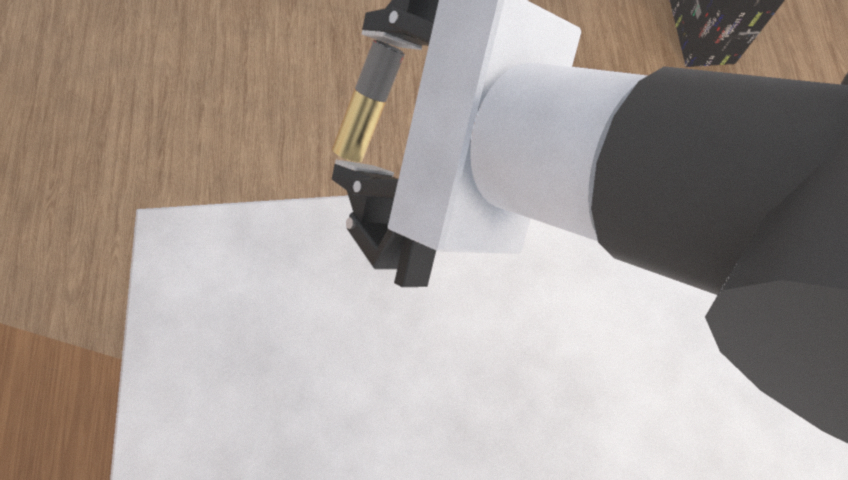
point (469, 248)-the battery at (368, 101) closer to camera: Point (469, 248).
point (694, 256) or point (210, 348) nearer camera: Point (694, 256).
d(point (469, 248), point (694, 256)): 8.0 centimeters.
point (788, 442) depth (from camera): 29.0 centimeters.
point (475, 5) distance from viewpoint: 18.9 centimeters.
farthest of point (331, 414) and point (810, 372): Point (331, 414).
